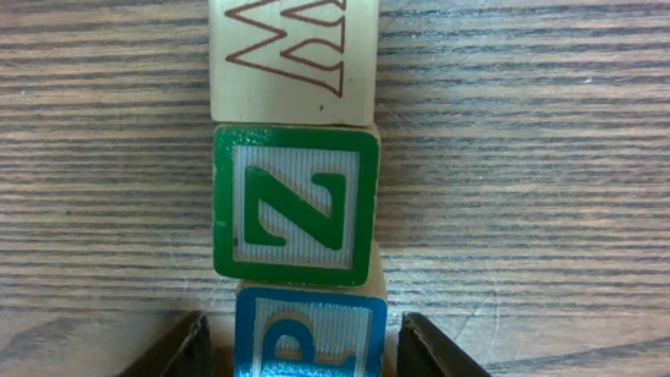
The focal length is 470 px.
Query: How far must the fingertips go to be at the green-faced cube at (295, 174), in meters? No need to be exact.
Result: Estimated at 0.03 meters.
